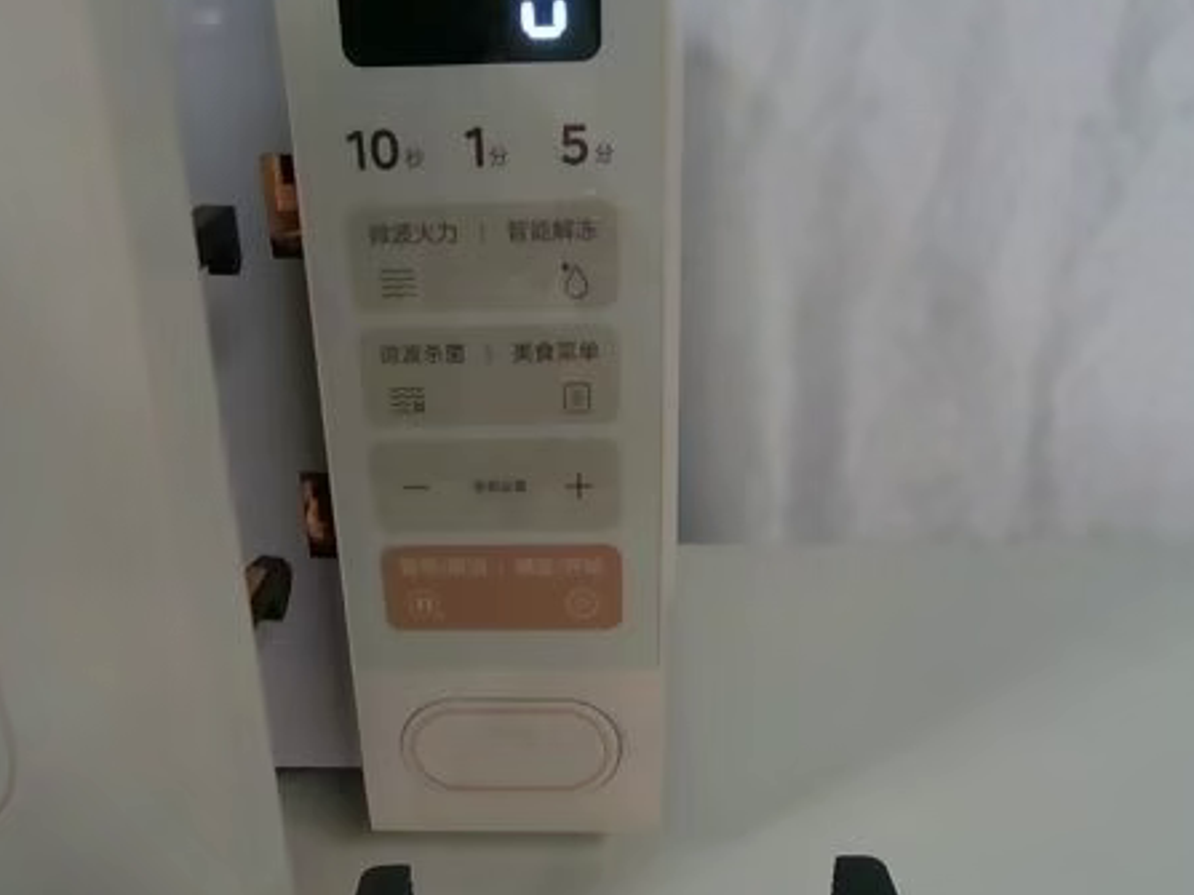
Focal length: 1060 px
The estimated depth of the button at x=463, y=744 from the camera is 276 mm.
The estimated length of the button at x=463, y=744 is 57 mm.
